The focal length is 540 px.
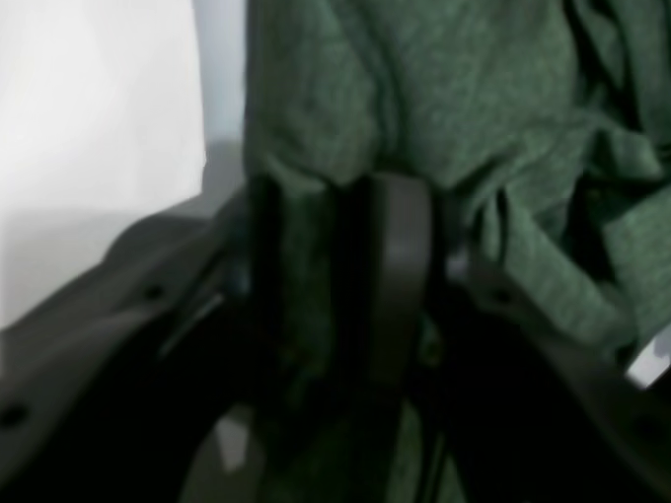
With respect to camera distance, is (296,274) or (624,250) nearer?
(296,274)

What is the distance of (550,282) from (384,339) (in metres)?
0.06

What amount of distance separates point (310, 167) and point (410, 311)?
3.4cm

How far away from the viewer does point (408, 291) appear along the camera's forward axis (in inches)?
3.59

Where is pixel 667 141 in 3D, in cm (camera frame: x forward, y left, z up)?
(16.4, -10.3, 3.4)

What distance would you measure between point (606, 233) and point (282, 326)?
102 mm

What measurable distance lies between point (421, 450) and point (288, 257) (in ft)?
0.14

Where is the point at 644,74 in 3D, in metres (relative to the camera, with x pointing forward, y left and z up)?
(0.155, -0.091, 0.052)

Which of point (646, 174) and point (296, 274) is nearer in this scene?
point (296, 274)

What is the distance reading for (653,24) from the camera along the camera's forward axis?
153 mm

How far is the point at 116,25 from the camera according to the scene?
0.330 ft

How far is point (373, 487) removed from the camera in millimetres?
103

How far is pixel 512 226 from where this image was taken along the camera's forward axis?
125mm

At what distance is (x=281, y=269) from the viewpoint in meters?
0.10

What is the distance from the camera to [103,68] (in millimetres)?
101

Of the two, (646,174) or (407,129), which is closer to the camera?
(407,129)

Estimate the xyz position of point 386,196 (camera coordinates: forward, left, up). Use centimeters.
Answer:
(9.3, -0.9, 1.0)

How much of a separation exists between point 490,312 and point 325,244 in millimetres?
35

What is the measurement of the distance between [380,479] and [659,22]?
149 millimetres

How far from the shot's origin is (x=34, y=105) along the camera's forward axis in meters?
0.10

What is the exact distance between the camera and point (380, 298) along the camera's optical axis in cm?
9.2
